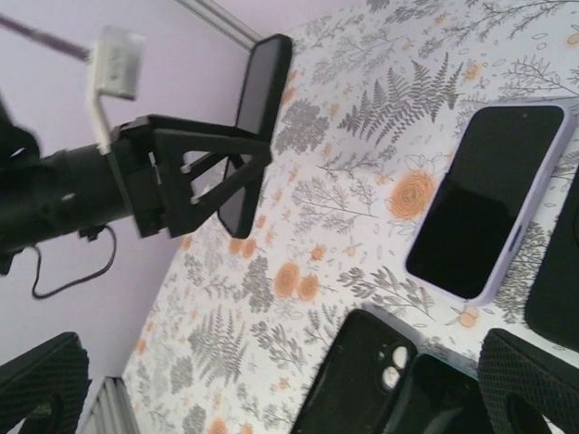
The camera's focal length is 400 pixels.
To reach the phone case near column 483, row 299, the hand has to go right.
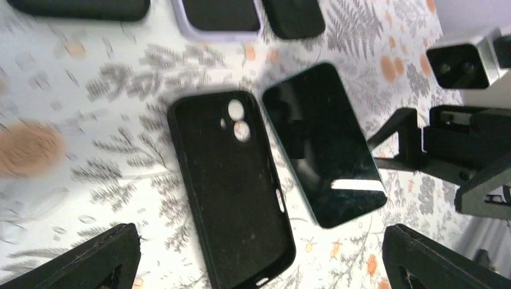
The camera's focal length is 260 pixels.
To reach the black-cased phone near column 307, row 105, the hand has to go right.
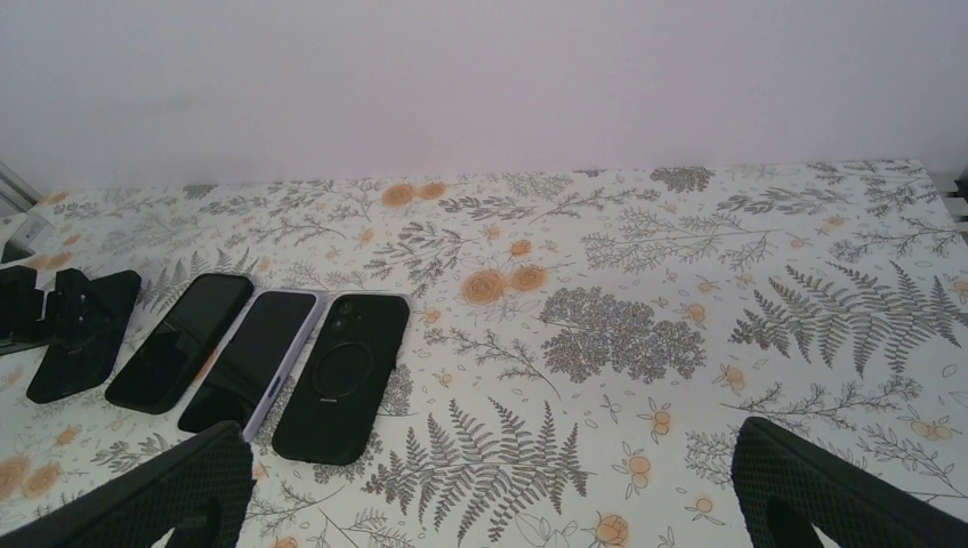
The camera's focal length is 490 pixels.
To reach the black-cased phone near column 328, row 419, the hand has to go left.
